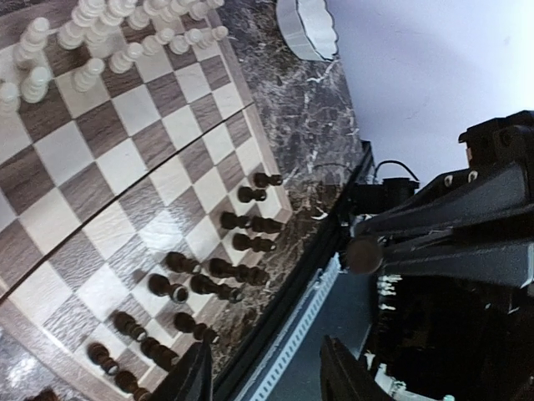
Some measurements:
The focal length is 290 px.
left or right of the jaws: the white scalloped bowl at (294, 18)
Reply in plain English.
From the hand's current position, the white scalloped bowl at (294, 18) is to the right.
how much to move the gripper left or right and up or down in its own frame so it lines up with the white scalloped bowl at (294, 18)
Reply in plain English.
The in-plane displacement from the gripper axis to the white scalloped bowl at (294, 18) amounts to 4.3 centimetres right and 18.0 centimetres up.
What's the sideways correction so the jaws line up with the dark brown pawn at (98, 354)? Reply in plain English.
Centering the tool tip on the dark brown pawn at (98, 354) calls for a sideways translation of 10.7 centimetres left.
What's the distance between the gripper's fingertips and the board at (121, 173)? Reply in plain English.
The distance from the fingertips to the board at (121, 173) is 14.5 centimetres.
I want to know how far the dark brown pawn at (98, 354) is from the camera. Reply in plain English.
Looking through the camera, the dark brown pawn at (98, 354) is about 14.7 centimetres away.
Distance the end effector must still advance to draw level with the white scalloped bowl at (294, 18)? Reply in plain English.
In the pointing direction, the distance still to close between the jaws and the white scalloped bowl at (294, 18) is 35.1 centimetres.
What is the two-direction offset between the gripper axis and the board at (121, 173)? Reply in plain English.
To center the board at (121, 173) on the tool axis, the gripper moves 9.5 centimetres left and 3.3 centimetres up.
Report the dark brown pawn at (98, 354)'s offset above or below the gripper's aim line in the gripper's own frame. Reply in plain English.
The up/down offset of the dark brown pawn at (98, 354) from the tool axis, in the tool frame, is 6.3 centimetres down.
